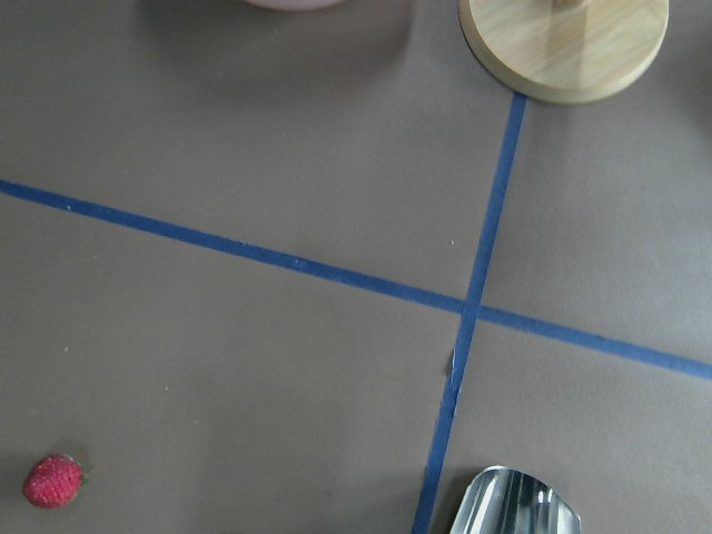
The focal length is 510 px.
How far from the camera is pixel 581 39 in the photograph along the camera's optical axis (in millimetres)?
361

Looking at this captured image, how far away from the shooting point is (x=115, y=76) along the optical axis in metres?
0.373

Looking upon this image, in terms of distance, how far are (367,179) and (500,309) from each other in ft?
0.418

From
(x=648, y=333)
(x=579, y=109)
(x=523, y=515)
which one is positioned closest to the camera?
(x=523, y=515)

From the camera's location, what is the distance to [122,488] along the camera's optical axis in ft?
1.091

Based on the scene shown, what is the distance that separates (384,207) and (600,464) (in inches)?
8.67

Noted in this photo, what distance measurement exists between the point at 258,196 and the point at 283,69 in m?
0.096

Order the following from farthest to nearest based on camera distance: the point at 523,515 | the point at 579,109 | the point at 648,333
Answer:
the point at 579,109 > the point at 648,333 > the point at 523,515

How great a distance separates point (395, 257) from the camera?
35.3 centimetres

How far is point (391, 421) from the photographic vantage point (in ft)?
1.107

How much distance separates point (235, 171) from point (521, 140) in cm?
20.3

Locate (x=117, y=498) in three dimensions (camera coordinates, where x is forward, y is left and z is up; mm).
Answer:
(332, 155, -151)

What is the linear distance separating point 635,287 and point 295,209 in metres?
0.238

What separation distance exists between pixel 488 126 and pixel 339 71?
0.114 metres

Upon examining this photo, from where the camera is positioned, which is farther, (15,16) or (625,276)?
(15,16)

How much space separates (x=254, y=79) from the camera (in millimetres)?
371

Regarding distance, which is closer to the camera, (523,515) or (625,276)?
(523,515)

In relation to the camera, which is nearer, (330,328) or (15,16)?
(330,328)

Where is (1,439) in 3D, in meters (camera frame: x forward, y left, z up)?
(0.338, 0.235, -0.115)

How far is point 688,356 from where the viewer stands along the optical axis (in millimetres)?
342

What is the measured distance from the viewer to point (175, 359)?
0.344m

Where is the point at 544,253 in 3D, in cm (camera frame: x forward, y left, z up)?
(35.2, -12.8, 0.8)

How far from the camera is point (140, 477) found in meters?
0.334
